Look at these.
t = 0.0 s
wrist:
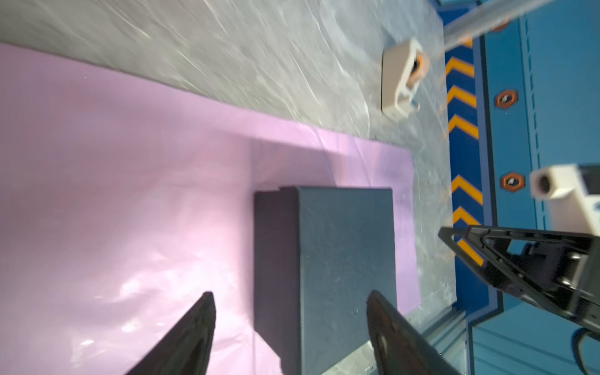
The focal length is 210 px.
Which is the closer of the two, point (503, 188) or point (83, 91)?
Point (83, 91).
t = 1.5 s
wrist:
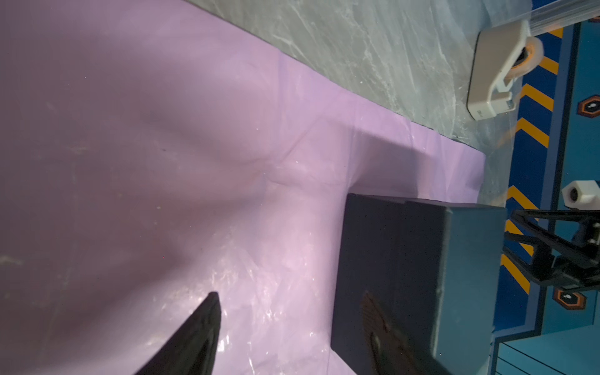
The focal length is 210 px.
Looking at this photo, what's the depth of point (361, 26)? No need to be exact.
About 17 centimeters.
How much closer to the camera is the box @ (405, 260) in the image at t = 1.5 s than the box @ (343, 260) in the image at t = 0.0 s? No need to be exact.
4 centimeters.
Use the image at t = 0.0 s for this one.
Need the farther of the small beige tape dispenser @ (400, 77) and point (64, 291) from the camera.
The small beige tape dispenser @ (400, 77).
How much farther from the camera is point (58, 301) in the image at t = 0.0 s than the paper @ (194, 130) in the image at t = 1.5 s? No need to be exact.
2 centimeters.
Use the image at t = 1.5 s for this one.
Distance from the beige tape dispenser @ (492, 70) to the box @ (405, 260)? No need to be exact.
About 33 centimeters.
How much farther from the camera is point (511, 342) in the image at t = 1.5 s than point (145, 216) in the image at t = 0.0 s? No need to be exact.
36 centimeters.
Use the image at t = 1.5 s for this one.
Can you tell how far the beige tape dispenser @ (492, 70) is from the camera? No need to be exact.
About 30 centimeters.
